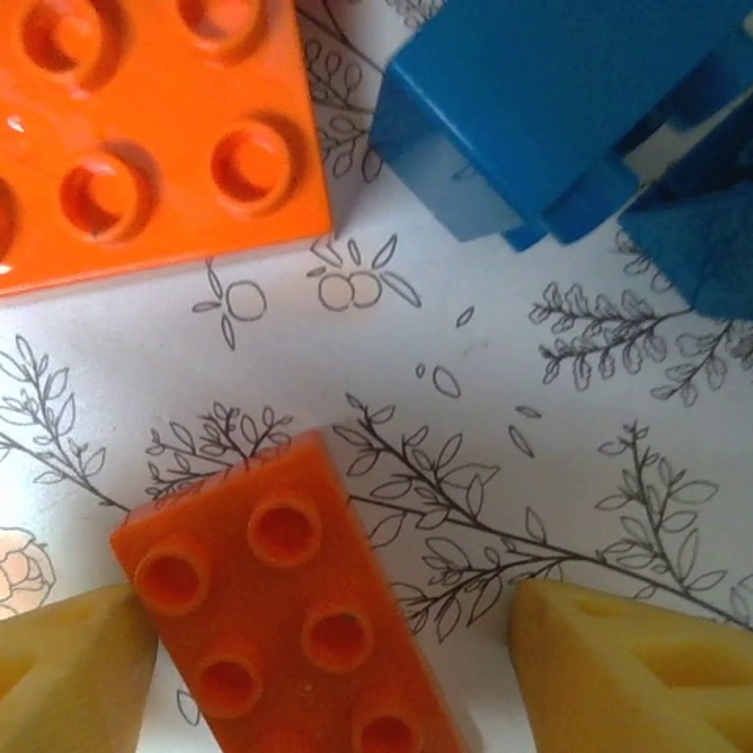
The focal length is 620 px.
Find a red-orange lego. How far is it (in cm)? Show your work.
Position in the image: (253, 568)
Endpoints: (187, 681), (387, 588)
Size in the image = sqrt((387 - 187)^2 + (681 - 588)^2) = 221 px
Actual size: about 3.0 cm
Depth = focal length * actual size / size in the image = 620 * 3.0 / 221 = 8.4 cm
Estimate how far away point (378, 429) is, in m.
0.089
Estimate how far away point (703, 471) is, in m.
0.090
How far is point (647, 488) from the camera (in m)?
0.090
